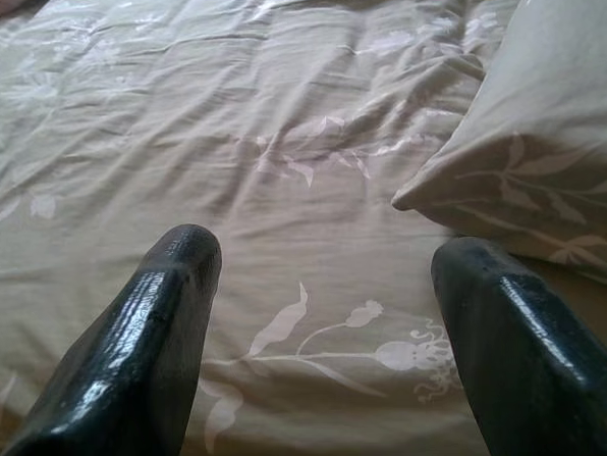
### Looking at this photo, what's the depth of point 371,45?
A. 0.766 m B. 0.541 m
B

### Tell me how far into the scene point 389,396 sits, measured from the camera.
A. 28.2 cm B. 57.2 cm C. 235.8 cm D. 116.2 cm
A

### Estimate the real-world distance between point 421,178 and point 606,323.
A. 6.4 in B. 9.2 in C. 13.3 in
A

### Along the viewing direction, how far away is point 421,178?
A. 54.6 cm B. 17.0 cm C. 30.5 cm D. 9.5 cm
C

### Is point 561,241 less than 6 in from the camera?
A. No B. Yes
A

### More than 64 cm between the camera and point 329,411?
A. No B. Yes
A

